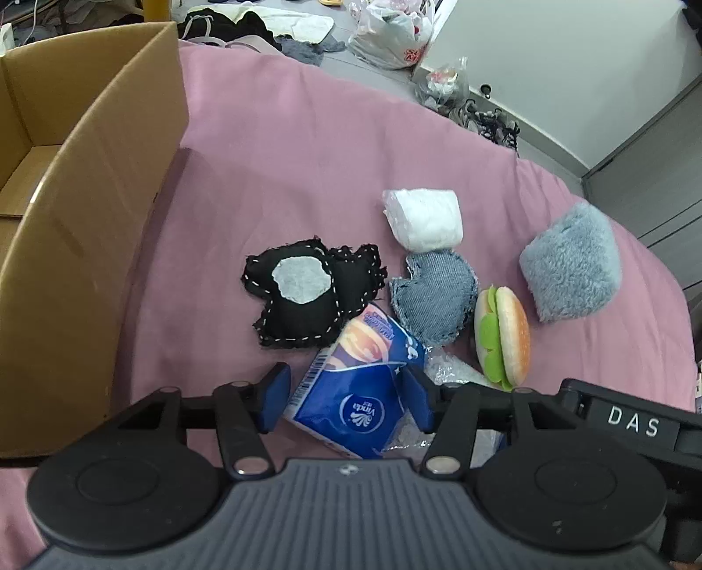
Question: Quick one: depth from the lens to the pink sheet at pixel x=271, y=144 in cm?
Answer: Roughly 19.6 cm.

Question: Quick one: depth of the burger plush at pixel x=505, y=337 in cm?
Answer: Roughly 15.7 cm.

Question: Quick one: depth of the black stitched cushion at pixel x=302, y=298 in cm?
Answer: Roughly 14.7 cm.

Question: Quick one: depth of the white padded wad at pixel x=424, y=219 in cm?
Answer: Roughly 18.1 cm.

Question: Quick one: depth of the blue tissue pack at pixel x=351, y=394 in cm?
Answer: Roughly 13.3 cm.

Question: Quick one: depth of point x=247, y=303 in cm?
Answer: Roughly 16.0 cm.

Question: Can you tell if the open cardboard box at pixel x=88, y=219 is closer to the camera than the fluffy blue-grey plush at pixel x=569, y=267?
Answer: yes

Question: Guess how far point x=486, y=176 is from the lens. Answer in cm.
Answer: It's roughly 24.2 cm from the lens.

